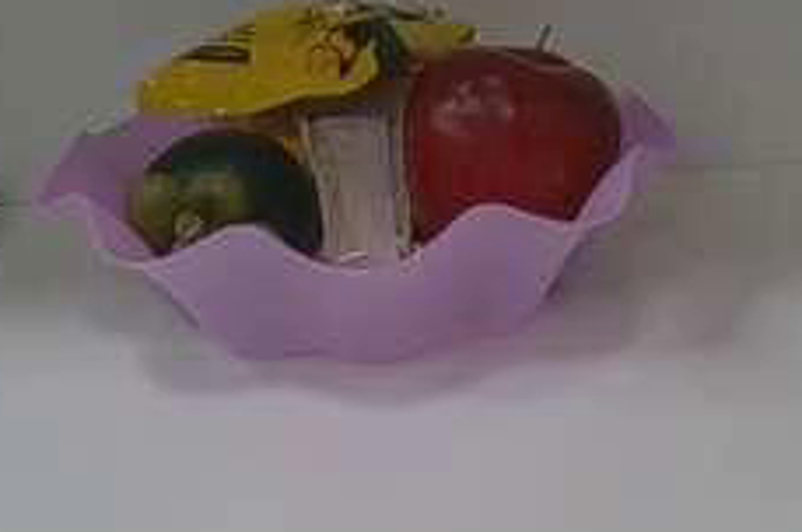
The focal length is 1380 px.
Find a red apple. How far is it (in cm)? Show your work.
Pixel: (513, 127)
Endpoints: (407, 149), (619, 118)
Apparent size = √((619 - 407)² + (149 - 118)²) = 214 px
True size ≈ 7.4 cm
Depth = focal length · true size / apparent size = 1380 · 7.4 / 214 = 47.7 cm
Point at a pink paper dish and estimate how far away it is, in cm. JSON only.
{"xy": [271, 302], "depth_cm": 43.0}
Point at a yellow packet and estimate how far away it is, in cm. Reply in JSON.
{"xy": [302, 50], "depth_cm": 48.0}
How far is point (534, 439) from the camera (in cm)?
41.0
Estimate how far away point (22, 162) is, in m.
0.61
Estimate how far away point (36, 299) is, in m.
0.52
